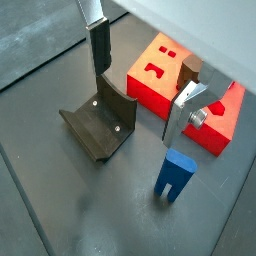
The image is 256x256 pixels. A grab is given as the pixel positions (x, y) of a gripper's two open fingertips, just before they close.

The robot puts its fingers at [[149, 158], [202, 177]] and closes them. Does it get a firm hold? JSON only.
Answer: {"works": true}

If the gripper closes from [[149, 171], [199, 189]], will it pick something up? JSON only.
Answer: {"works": true}

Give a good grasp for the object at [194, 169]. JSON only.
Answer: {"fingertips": [[157, 163], [192, 186]]}

